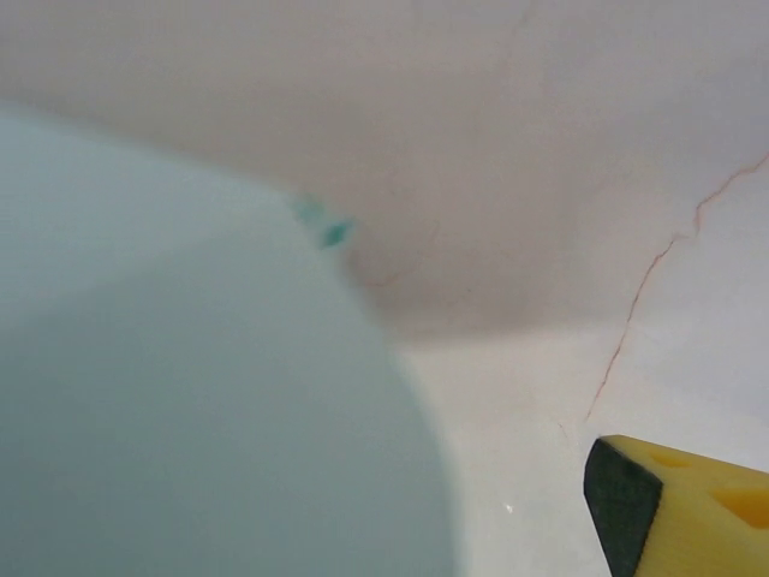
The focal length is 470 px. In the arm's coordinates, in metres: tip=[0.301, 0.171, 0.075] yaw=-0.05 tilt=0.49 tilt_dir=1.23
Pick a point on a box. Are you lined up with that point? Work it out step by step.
Box: pixel (180, 385)
Going straight down, the gripper lands at: (360, 391)
Gap right in the image ≈ -0.055 m
Gap up in the image ≈ 0.003 m
Image right, in the arm's axes = (cos(yaw), sin(yaw)) = (cos(-0.05), sin(-0.05)) = (0.999, -0.050)
Image up, in the arm's axes = (-sin(yaw), cos(yaw)) = (0.050, 0.999)
Move = gap right × image right + gap up × image up = -0.055 × (0.999, -0.050) + 0.003 × (0.050, 0.999) = (-0.055, 0.006) m
Target = tip + move = (0.301, 0.171) + (-0.055, 0.006) = (0.246, 0.177) m
Distance to move = √((-0.055)² + 0.006²) = 0.055 m
Lined up (within 0.02 m)? 0.055 ≥ 0.02, so no
